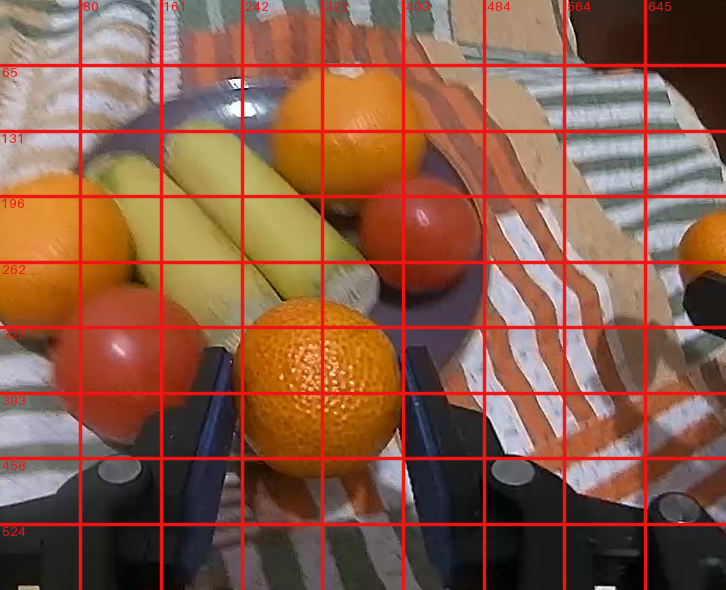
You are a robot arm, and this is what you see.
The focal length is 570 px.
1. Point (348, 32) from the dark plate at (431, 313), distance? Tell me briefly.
Estimated: 0.21 m.
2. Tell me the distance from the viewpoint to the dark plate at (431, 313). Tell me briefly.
Roughly 0.22 m.
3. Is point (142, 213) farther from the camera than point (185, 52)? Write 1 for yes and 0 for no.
0
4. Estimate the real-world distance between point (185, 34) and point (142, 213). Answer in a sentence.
I get 0.16 m.
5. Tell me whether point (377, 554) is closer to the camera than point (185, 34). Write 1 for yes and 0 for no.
1
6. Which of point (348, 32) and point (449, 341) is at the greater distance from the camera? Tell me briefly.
point (348, 32)
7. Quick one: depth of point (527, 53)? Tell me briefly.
Close to 0.40 m.
